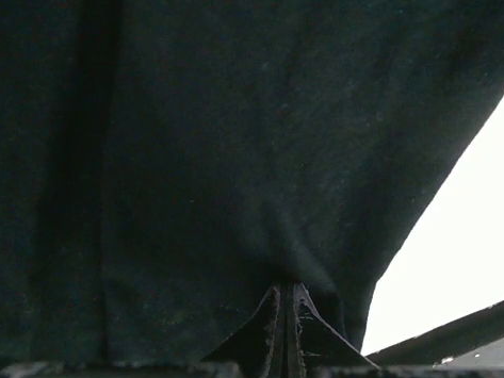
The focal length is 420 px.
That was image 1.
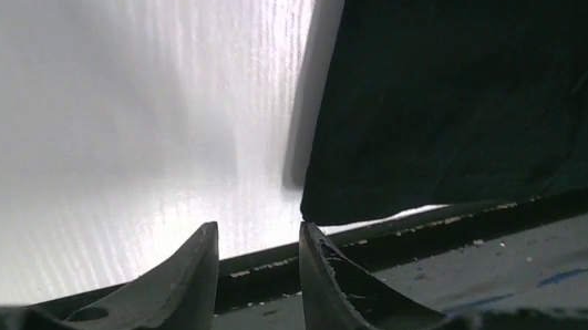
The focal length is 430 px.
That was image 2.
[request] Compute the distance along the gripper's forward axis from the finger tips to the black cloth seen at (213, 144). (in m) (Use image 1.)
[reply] 0.01 m
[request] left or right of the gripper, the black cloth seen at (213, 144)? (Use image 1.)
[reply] Left
